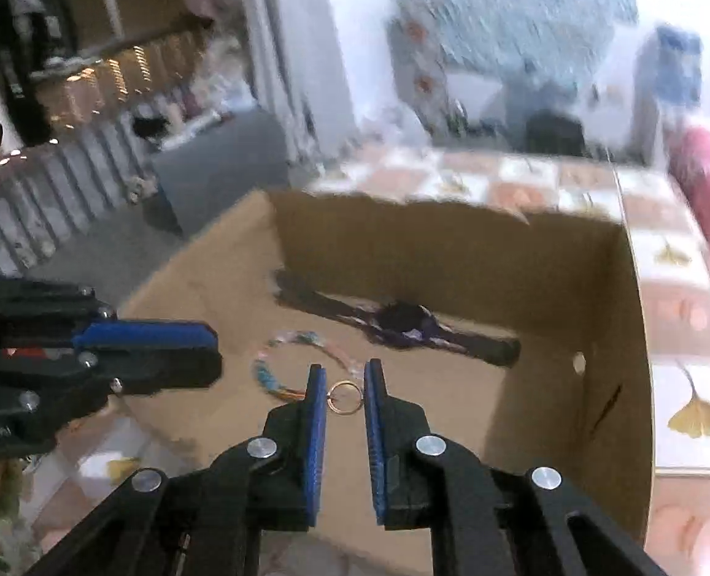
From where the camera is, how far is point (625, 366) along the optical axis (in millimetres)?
148

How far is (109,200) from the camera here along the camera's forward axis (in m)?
2.030

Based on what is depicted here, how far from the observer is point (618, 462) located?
11.7 centimetres

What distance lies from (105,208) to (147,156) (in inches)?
17.71

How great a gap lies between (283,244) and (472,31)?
1.913m

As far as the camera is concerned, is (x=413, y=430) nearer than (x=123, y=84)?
Yes

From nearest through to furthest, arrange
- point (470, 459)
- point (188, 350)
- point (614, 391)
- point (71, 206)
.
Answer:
1. point (470, 459)
2. point (188, 350)
3. point (614, 391)
4. point (71, 206)

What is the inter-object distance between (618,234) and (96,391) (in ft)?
0.910

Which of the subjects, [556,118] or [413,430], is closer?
[413,430]

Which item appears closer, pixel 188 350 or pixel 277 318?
pixel 188 350

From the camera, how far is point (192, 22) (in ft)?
6.566

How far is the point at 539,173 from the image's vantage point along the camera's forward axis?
0.501m

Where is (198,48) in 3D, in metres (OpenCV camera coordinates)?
(-1.101, -1.709, 2.119)

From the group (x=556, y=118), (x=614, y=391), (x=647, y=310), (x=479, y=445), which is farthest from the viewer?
(x=556, y=118)

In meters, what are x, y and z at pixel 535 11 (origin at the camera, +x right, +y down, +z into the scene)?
(0.907, -1.355, 1.329)

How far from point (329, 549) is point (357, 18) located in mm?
1988

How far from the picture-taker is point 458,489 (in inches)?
2.59

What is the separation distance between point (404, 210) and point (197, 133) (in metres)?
1.436

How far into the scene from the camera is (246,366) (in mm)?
310

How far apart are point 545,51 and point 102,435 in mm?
2130

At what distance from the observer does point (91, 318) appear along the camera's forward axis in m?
0.126

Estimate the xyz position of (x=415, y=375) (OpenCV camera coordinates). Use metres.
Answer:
(0.045, 0.065, 0.275)

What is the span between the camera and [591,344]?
0.241 metres
